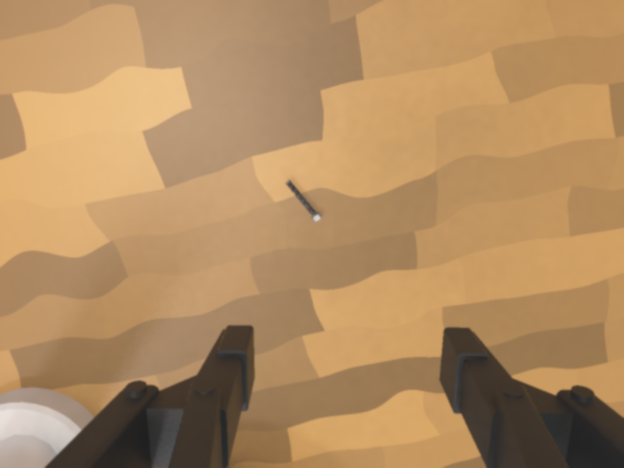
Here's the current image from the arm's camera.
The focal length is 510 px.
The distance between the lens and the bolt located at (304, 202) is three hundred thirteen millimetres.
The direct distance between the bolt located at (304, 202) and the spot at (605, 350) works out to two hundred thirty-four millimetres.
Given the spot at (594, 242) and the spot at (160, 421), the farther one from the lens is the spot at (594, 242).
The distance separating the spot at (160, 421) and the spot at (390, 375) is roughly two hundred sixty-five millimetres.
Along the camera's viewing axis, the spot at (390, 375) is three hundred fifty-three millimetres out.
